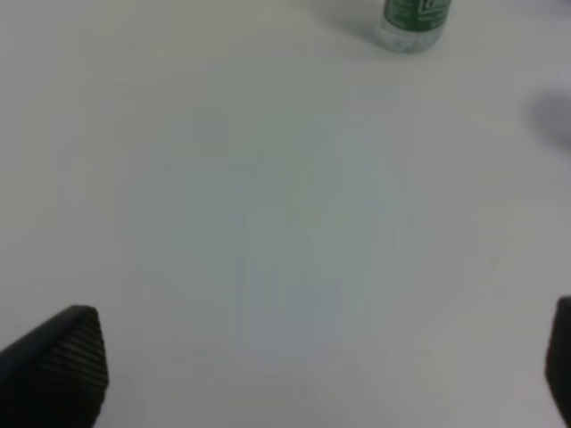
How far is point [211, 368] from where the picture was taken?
0.325 m

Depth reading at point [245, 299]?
0.355 m

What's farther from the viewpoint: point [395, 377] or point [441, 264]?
point [441, 264]

